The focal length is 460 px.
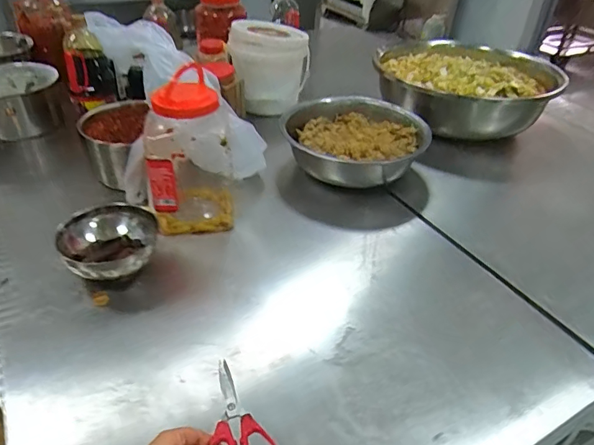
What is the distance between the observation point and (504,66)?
1.396 meters

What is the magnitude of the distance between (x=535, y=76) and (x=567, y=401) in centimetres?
103.3

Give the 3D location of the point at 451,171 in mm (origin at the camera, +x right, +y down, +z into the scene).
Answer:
(408, -135, 1228)

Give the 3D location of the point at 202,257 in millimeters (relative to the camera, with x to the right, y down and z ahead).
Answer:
(-187, 70, 922)

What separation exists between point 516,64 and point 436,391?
1.108 m

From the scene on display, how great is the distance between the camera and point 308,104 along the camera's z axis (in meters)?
1.200

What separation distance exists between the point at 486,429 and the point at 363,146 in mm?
668

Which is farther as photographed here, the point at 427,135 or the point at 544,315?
the point at 427,135

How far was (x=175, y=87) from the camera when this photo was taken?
0.833 meters

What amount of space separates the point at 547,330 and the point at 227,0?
122.8 cm

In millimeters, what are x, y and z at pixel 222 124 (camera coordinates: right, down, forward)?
(-136, -177, 842)

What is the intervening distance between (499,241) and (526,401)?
45.8cm

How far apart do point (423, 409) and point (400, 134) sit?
2.288 ft

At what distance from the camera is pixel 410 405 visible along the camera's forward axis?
644mm

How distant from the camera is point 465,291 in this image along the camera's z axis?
81.8 cm

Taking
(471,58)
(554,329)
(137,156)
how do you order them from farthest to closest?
(471,58)
(137,156)
(554,329)

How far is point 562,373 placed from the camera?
695 mm

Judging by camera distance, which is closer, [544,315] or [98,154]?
[544,315]

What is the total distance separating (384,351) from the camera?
71.5cm

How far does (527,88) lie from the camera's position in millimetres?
1327

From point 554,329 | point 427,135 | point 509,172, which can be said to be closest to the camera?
point 554,329

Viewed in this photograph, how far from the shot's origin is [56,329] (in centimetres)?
79.5

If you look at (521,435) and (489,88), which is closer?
(521,435)
